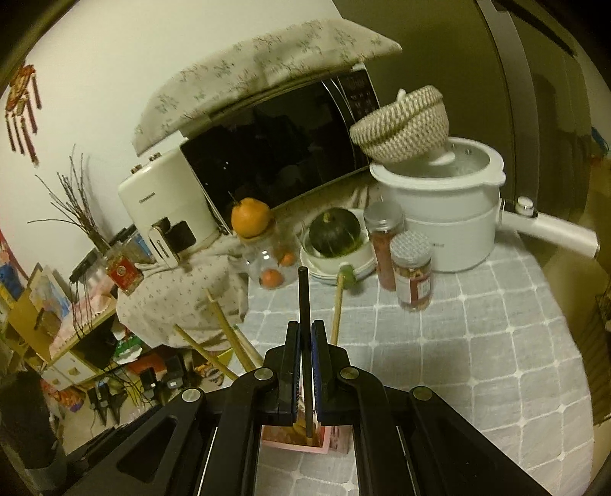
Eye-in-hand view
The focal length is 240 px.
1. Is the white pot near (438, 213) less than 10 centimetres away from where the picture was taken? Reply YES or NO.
NO
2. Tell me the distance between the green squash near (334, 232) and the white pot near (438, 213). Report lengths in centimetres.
Roughly 18.7 centimetres in a straight line.
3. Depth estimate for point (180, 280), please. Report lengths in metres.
The camera is 0.572 metres from point (180, 280).
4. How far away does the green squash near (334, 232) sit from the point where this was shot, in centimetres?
41.2 centimetres from the camera.
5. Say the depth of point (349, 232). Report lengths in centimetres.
41.1 centimetres.
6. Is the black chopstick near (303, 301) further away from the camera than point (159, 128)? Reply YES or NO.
NO
